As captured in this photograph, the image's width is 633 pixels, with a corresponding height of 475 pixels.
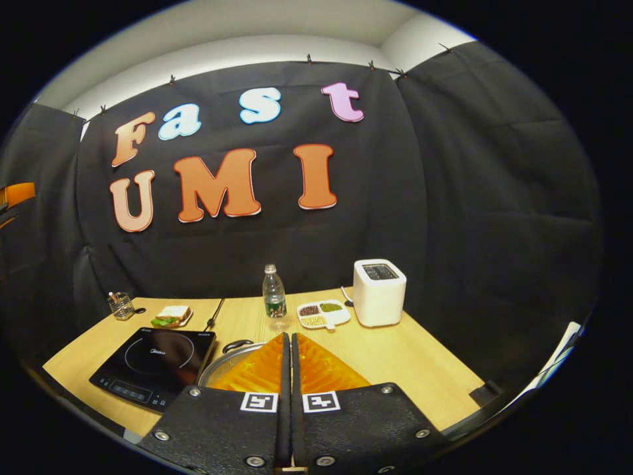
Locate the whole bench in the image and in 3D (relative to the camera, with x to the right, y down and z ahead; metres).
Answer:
(413, 355), at (0.240, 0.308, 0.385)

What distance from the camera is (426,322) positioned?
0.93 m

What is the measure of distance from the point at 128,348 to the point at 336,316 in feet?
1.96

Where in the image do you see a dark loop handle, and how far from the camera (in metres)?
(237, 345), 0.384 metres

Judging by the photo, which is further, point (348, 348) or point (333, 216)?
point (333, 216)

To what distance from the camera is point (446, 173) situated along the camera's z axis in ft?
2.57

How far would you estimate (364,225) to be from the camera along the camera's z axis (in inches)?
34.58

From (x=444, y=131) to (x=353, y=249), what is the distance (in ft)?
2.52

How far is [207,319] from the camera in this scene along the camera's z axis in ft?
1.90

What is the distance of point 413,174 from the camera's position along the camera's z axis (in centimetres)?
87.6

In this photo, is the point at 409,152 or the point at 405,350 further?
the point at 409,152

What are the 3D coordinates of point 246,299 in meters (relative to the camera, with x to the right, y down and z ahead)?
(-0.263, 0.271, 0.750)

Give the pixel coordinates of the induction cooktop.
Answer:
[155, 367]

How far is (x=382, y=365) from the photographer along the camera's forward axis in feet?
1.22

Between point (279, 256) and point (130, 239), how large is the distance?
68.8 centimetres

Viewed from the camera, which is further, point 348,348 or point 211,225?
point 211,225

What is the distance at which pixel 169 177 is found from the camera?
2.204ft

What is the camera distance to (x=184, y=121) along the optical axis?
0.65 metres

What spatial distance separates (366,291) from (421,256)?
1.875 ft

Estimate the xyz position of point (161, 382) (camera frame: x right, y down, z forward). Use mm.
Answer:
(-283, 322, 223)
